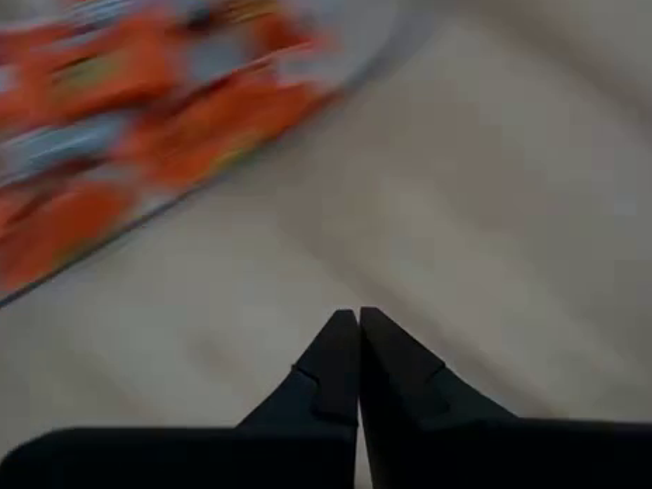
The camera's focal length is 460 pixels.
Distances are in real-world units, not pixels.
Q1. Compute the norm of the vector from pixel (20,335) to pixel (498,283). Reply in plain English.
A1. The segment joining pixel (20,335) and pixel (498,283) has a length of 25.5 centimetres.

Q2. Depth estimate for pixel (530,285), please. Reply in plain English.
A2. Pixel (530,285) is at a depth of 21.8 centimetres.

Q3. Checking: how far is pixel (482,409) from my camera right now? Reply in plain English.
A3. Measured from the camera, pixel (482,409) is 6.1 centimetres away.

Q4. How far from the camera would you say pixel (256,224) is? Reply in plain English.
A4. The range from the camera to pixel (256,224) is 22.4 centimetres.

Q5. What is the depth value of pixel (467,30)? Reply in plain English.
A5. Judging by eye, pixel (467,30) is 20.3 centimetres from the camera.

Q6. what is distance of pixel (498,283) to the camera
Reply in plain English.
A6. Pixel (498,283) lies at roughly 21.9 centimetres from the camera.

Q7. Under 40 centimetres from the camera, pixel (20,335)?
A7. yep

Q8. Along the viewing direction, how far away is pixel (398,236)? Reply in plain English.
A8. The range from the camera to pixel (398,236) is 21.9 centimetres.

